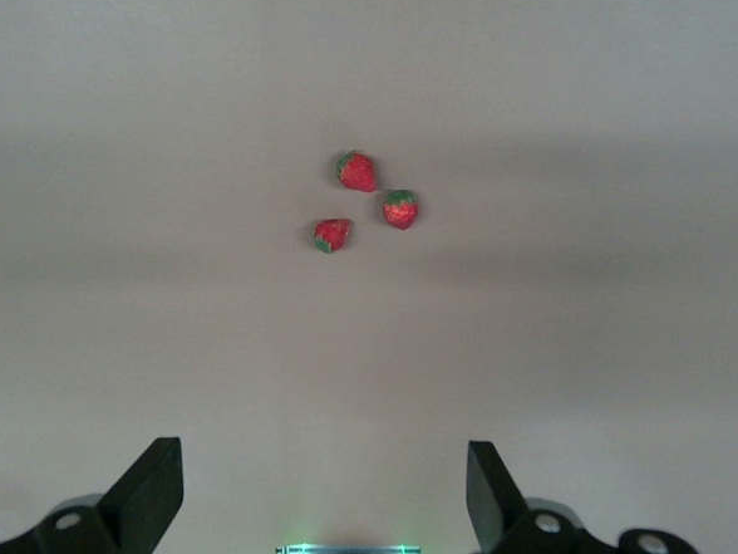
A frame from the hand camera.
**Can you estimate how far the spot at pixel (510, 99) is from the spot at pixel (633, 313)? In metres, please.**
approx. 0.264m

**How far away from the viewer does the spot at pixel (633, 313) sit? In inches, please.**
approx. 20.3in

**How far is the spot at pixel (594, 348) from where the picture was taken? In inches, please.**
approx. 21.0in

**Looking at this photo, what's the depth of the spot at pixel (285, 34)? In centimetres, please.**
approx. 39.8cm

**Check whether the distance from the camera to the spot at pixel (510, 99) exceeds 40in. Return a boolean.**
false

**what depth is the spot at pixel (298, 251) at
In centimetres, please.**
approx. 47.8cm

